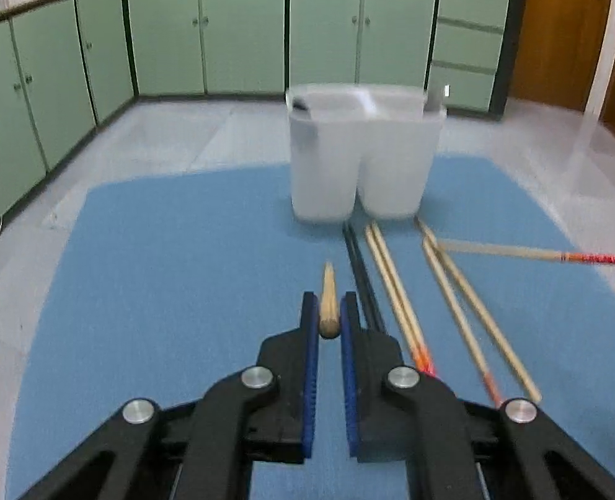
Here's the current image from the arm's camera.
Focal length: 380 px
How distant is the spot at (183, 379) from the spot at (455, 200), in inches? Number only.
14.1
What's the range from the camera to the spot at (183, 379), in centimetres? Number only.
26.6
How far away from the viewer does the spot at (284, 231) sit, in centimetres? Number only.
39.3
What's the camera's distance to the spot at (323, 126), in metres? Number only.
0.316
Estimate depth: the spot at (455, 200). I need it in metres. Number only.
0.435
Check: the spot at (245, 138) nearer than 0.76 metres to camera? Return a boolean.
false
